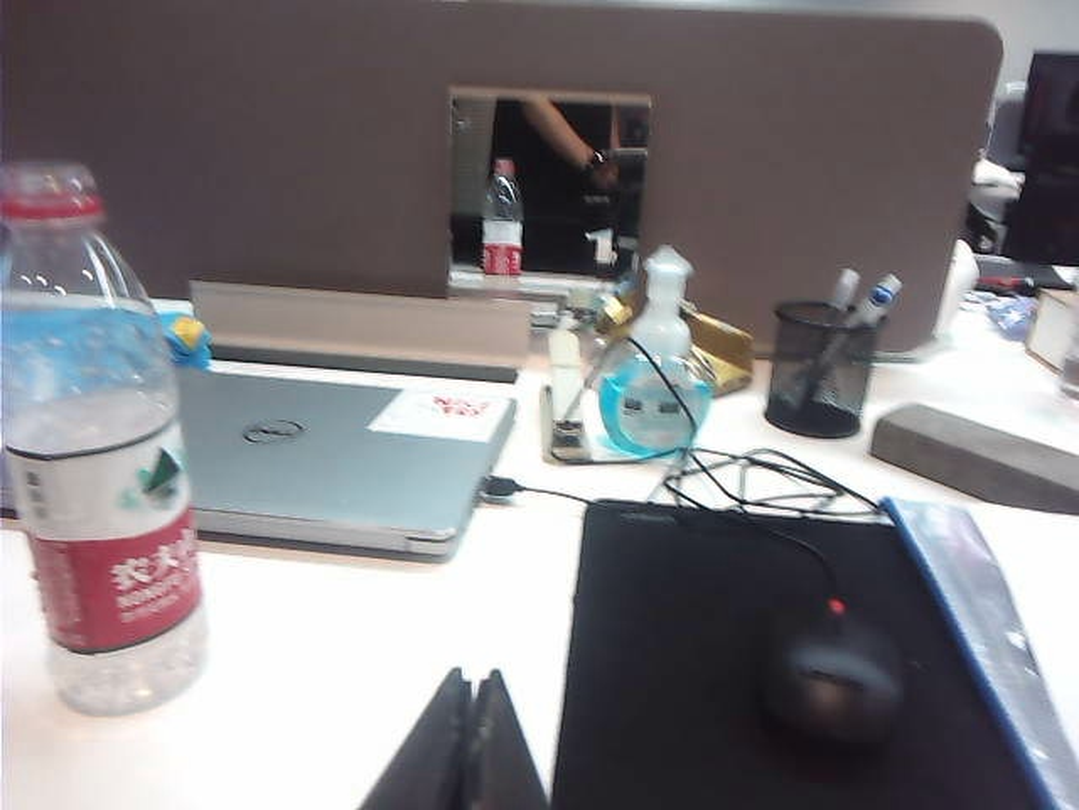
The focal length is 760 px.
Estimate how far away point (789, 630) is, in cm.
35.6
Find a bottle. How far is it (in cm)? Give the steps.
Pixel: (91, 431)
Endpoints: (56, 165), (130, 712)
Size in the image = √((130 − 56)² + (712 − 165)²) = 552 px
True size ≈ 22.4 cm
Distance from the camera = focal length × true size / size in the image = 760 × 22.4 / 552 = 30.8 cm
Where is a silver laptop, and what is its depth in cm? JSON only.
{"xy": [297, 463], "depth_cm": 51.4}
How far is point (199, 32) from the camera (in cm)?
77.0
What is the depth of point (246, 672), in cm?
35.8
